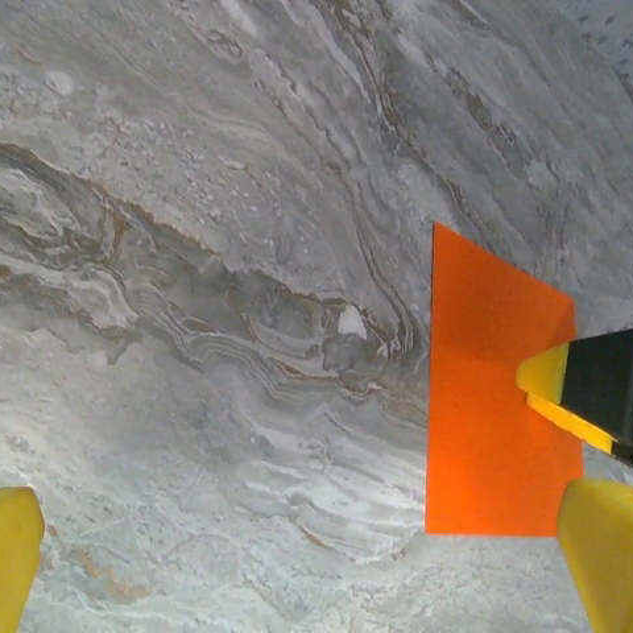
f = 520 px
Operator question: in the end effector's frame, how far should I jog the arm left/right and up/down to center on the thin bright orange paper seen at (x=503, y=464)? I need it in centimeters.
right: 14.2 centimeters, down: 17.0 centimeters
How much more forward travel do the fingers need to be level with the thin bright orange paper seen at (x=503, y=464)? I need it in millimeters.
about 206 millimeters
